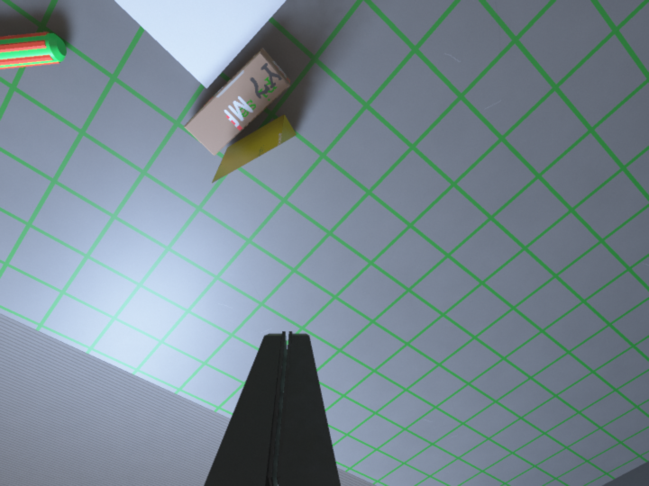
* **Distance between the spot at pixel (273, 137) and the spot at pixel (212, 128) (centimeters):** 4.8
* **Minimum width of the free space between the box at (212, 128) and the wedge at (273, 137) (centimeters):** 0.4
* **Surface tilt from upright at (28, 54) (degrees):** 84
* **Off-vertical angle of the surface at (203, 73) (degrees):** 90
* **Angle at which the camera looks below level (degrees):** 59
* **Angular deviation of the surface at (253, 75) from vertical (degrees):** 90
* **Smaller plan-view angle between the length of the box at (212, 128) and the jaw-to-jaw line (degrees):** 40
